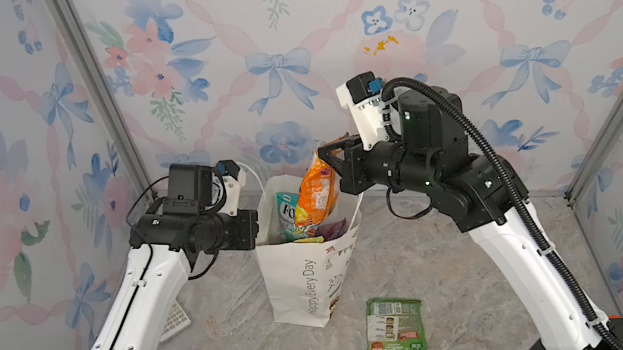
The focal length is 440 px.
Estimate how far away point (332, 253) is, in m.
0.813
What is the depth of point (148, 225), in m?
0.563
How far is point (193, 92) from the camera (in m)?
1.032
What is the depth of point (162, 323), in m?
0.510
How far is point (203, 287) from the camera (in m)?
1.045
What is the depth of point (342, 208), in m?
1.206
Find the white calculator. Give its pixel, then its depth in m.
(177, 320), 0.971 m
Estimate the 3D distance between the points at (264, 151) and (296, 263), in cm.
45.7
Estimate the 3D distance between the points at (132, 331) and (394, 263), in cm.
71.8
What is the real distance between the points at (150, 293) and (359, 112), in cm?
33.9
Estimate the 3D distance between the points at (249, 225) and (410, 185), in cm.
28.0
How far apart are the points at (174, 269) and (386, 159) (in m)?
0.292
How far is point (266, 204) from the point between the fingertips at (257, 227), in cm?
6.9
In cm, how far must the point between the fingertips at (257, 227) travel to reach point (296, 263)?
10.1
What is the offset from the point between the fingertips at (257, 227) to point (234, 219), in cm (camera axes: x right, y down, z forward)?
-1.7, -0.9, -10.4
